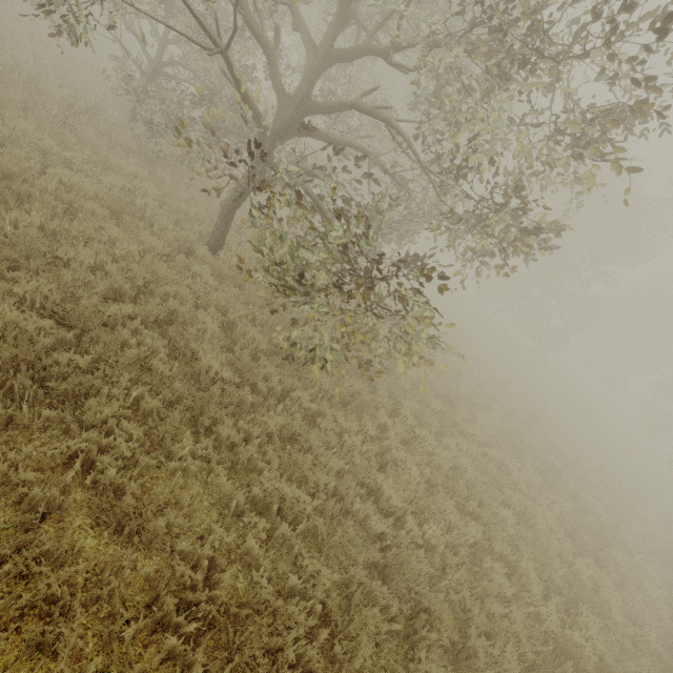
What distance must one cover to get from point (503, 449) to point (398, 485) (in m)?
4.78

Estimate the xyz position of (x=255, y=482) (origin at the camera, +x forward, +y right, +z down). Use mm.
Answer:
(4758, -1152, 2059)

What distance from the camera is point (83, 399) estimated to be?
4.14 metres

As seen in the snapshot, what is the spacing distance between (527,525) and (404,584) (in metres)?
4.89

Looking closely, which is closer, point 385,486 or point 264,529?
point 264,529

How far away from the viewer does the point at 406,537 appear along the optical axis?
5000mm

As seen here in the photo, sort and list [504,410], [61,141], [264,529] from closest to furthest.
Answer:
[264,529], [61,141], [504,410]

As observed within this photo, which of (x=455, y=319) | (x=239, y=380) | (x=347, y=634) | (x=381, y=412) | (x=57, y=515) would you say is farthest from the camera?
(x=455, y=319)

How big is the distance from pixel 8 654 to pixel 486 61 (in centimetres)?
767

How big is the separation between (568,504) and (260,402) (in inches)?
357

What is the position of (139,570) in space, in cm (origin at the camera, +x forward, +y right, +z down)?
(336, -197, 234)

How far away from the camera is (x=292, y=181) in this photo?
6.78m

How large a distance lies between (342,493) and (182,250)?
23.5 feet

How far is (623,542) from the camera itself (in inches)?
369

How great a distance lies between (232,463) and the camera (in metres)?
4.85

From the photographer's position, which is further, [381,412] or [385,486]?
[381,412]

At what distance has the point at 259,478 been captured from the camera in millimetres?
4785

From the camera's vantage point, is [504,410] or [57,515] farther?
[504,410]

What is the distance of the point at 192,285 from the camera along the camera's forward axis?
744cm

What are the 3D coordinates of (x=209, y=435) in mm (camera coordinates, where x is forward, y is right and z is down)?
(5066, -1908, 1496)

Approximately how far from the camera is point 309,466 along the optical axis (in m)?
4.94

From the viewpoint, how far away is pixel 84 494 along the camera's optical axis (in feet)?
11.8

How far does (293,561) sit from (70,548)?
2.43 m
